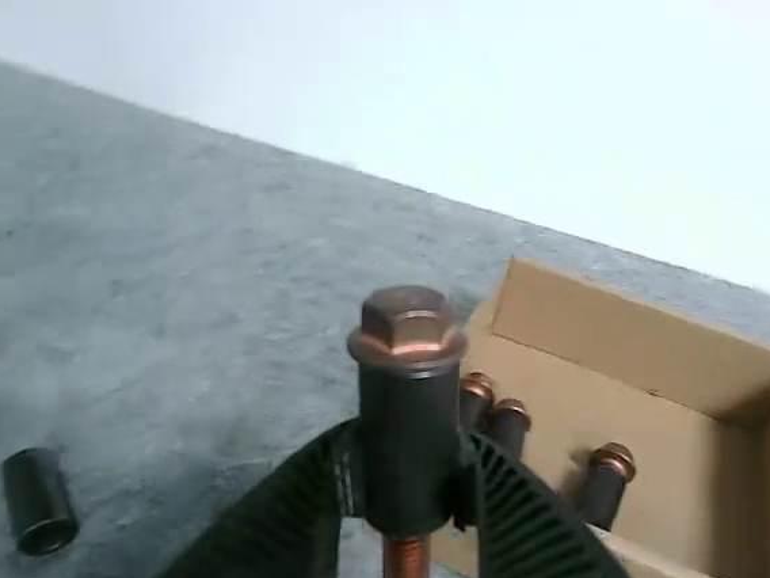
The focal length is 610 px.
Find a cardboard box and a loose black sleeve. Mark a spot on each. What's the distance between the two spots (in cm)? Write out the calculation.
Cardboard box: at (644, 335), depth ≈ 30.9 cm
Loose black sleeve: at (33, 502), depth ≈ 20.1 cm
Difference across the image ≈ 24.2 cm
Depth difference = 30.9 - 20.1 = 10.8 cm
Total distance = √(difference across the image² + depth difference²) = √(24.2² + 10.8²) = 26.5 cm
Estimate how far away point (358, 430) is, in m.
0.113
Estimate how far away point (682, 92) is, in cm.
38.8
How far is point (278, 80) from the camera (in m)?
0.452
